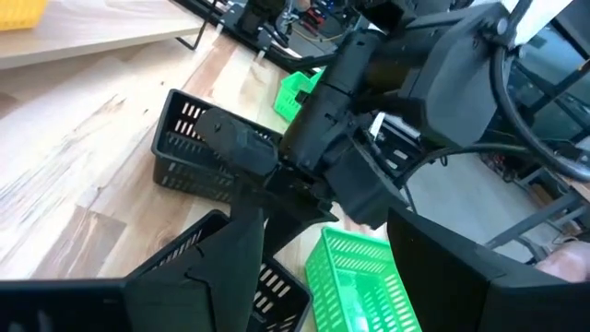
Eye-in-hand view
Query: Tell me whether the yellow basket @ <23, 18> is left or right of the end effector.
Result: left
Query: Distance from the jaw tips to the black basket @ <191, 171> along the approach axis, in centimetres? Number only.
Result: 17.1
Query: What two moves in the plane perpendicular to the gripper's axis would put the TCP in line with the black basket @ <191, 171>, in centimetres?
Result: 11.3 to the left, 4.5 down
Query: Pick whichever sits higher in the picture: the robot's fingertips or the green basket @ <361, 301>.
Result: the robot's fingertips
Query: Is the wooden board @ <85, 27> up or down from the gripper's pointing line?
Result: up
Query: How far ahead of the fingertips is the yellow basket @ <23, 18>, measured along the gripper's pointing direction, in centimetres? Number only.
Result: 19.6
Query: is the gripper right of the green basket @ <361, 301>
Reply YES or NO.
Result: NO
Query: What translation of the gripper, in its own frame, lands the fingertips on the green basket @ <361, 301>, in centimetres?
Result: 6.4 to the right, 21.0 down, 18.0 forward
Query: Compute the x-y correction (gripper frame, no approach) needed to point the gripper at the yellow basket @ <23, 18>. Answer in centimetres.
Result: 25.5 to the left, 9.1 up
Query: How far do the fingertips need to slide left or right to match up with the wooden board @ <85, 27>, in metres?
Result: 0.248 to the left
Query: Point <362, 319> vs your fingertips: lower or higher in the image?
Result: lower
